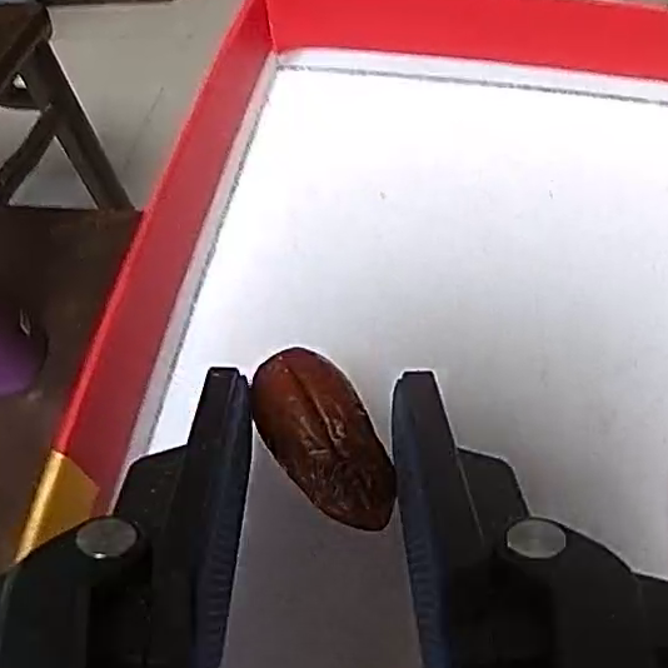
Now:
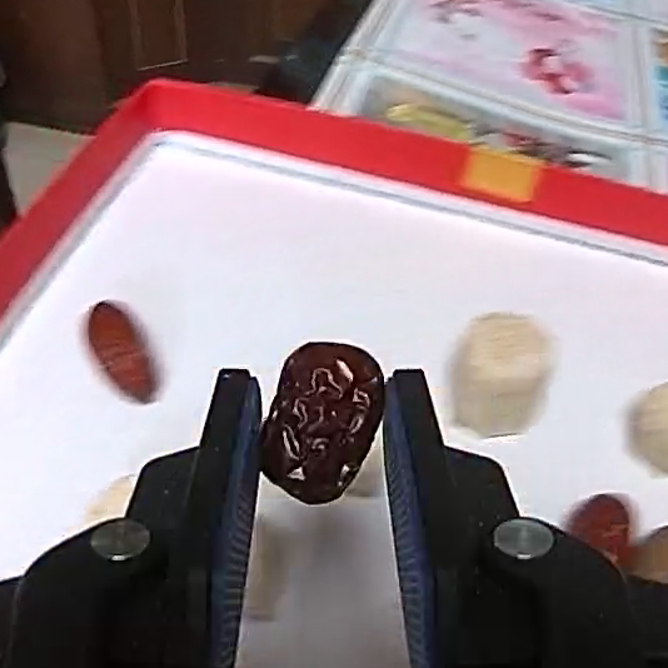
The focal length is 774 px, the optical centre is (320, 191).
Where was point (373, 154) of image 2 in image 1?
[610, 45]
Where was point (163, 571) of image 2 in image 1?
on the gripper
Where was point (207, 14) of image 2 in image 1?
out of view
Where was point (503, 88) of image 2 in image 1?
out of view
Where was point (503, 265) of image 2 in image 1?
out of view
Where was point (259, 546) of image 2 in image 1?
out of view
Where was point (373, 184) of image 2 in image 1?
[617, 84]
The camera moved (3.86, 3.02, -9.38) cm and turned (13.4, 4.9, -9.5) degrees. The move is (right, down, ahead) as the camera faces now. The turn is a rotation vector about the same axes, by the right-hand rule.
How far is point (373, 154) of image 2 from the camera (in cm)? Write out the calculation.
Same point in image 1: (610, 45)
Lens distortion: too large to triangulate
Depth by eye ≈ 27.7 cm
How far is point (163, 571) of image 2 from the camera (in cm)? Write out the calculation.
Same point in image 1: it moves with the camera, so can't triangulate
Depth by eye ≈ 7.3 cm
